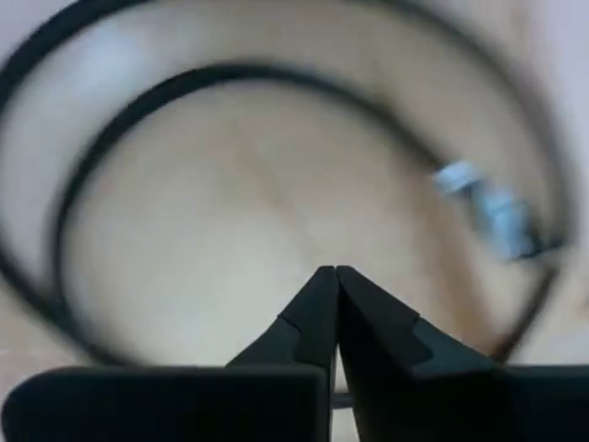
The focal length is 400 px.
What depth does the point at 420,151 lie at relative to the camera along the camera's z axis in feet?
0.44

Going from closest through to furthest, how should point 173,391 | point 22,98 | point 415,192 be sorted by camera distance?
point 173,391
point 22,98
point 415,192

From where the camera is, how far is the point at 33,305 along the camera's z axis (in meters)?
0.14

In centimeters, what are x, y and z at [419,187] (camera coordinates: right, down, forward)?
(4.5, -1.2, 14.1)

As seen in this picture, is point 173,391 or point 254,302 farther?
point 254,302

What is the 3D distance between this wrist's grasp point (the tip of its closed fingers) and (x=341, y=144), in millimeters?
49

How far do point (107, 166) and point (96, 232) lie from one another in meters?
0.02

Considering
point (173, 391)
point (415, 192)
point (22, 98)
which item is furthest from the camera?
point (415, 192)

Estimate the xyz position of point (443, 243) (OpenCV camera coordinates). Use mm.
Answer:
(58, 9, 152)

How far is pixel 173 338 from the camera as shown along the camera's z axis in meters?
0.15

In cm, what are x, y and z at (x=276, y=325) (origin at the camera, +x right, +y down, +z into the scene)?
(-0.3, 1.9, 7.1)

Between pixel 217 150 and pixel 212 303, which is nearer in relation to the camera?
pixel 217 150

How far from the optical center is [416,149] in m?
0.14

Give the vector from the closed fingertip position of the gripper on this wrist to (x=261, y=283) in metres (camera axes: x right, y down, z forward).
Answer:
(-0.027, 0.005, 0.040)

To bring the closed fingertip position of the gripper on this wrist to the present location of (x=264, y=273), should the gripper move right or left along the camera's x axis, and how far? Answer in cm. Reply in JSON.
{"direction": "left", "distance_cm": 2.6}

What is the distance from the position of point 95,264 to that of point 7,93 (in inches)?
2.24

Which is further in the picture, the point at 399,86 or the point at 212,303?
the point at 212,303

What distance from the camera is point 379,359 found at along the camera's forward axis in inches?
2.63

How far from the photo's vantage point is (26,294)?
5.46 inches

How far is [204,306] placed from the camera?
5.88 inches

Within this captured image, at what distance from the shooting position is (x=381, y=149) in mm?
133

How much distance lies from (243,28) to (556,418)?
0.11m

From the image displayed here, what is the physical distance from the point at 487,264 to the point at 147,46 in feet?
0.47

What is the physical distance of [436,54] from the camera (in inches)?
4.85

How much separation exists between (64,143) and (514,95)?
0.14 meters

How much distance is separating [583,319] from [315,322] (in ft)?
0.56

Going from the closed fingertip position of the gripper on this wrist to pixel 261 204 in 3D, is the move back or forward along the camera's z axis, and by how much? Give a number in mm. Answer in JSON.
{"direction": "forward", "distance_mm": 27}
